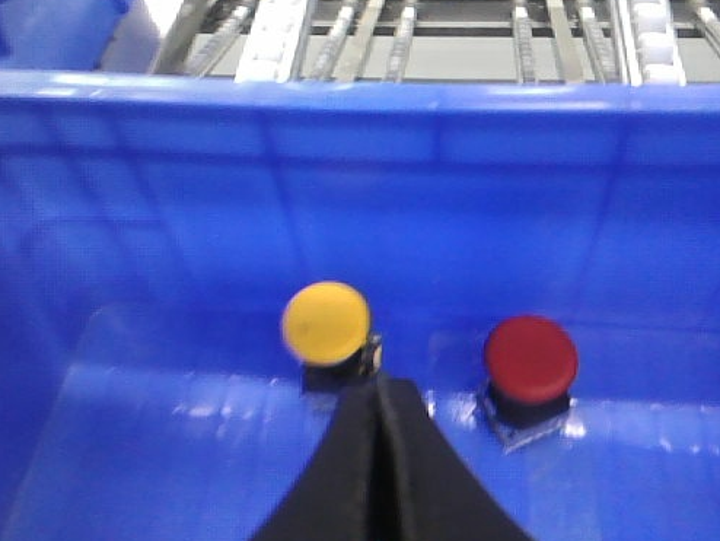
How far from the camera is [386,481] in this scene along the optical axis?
9.5 cm

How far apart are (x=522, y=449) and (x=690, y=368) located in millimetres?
94

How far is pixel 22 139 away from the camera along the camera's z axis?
30.0 centimetres

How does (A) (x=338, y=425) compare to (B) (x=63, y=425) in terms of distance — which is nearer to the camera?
(A) (x=338, y=425)

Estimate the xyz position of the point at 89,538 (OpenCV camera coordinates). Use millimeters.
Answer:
(-123, 122, 336)

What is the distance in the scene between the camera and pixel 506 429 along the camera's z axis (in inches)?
12.97

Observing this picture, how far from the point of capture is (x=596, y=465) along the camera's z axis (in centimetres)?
33.4

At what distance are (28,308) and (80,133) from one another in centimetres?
10.5

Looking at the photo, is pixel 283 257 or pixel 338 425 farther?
pixel 283 257

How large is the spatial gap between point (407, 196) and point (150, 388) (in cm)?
17.6

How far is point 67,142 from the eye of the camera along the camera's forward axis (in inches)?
11.76

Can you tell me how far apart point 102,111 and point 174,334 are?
14.8cm

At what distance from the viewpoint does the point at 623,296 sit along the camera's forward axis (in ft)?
1.12

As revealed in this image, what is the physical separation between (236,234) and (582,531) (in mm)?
205

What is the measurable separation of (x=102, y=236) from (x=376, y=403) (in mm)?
282

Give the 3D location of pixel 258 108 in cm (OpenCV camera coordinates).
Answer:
(-3.8, -6.1, 26.8)

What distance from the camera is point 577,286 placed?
0.34m

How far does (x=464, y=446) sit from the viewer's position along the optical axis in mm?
345

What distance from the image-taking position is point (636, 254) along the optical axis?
12.34 inches

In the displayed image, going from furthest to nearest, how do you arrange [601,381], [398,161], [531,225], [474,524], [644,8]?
1. [644,8]
2. [601,381]
3. [531,225]
4. [398,161]
5. [474,524]

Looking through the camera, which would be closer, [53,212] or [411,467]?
[411,467]

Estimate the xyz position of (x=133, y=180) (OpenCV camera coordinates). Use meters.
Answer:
(-0.099, -0.040, 0.314)

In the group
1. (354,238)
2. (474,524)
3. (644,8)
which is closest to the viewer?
(474,524)
